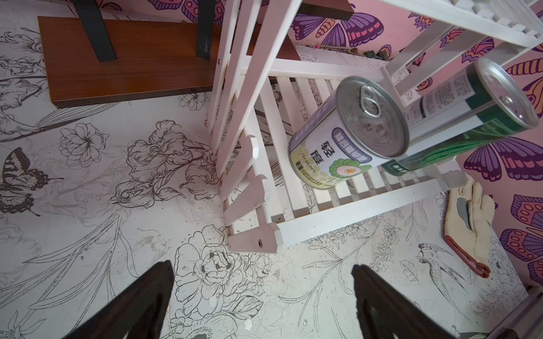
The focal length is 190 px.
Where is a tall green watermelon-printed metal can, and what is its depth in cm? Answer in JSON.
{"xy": [479, 99], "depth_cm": 16.5}
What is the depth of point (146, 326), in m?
0.080
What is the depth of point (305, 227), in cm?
17.9
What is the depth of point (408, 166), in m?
0.238
